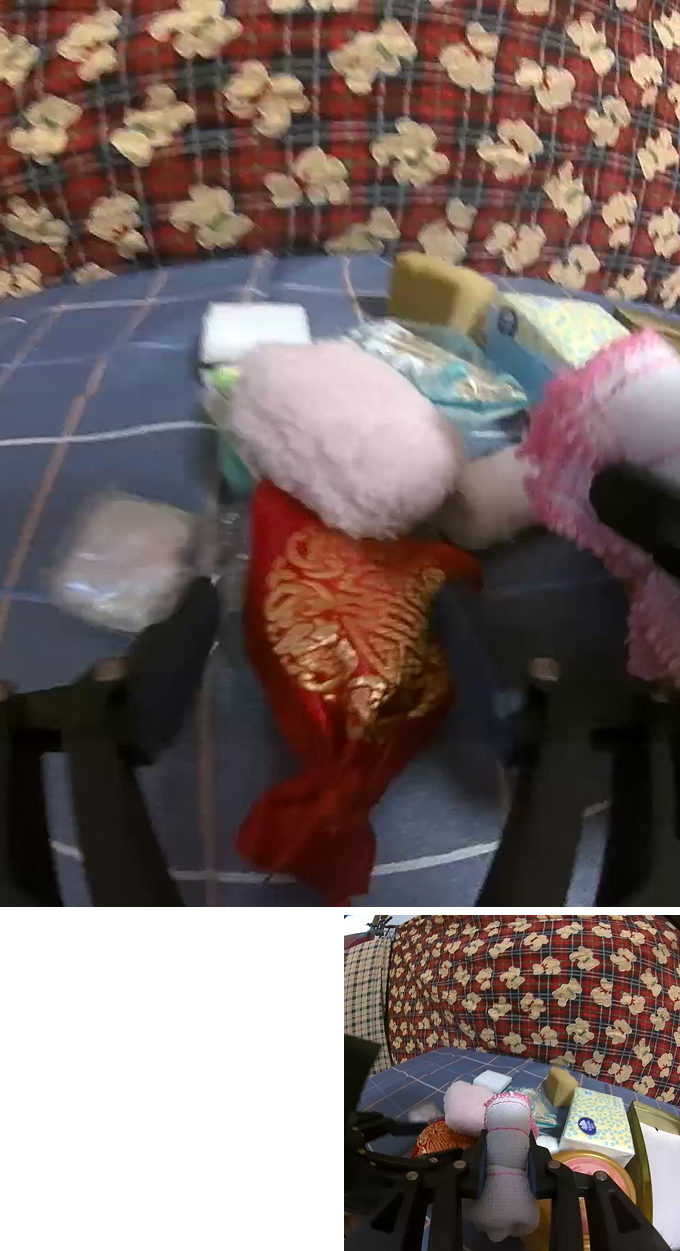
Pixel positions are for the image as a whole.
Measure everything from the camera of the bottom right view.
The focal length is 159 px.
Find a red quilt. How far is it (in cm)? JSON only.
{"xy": [555, 1005], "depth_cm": 36.0}
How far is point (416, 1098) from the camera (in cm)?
28.9
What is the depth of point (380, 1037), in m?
0.68
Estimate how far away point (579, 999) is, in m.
0.32
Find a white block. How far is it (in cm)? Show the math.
Pixel: (493, 1079)
Endpoints: (477, 1075), (507, 1086)
Apparent span = √((507 - 477)² + (1086 - 1075)²) = 32 px
Physical span ≈ 6.2 cm
Depth = focal length · physical span / apparent span = 159 · 6.2 / 32 = 30.8 cm
